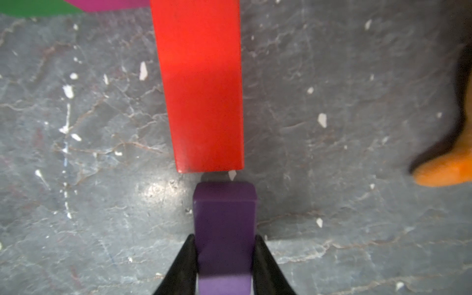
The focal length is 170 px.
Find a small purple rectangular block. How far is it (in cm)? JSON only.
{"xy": [225, 202], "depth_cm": 7.5}
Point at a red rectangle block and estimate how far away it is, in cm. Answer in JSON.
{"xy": [215, 139], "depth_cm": 6.7}
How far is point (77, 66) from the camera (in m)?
0.073
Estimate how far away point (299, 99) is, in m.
0.077
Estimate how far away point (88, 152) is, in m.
0.085
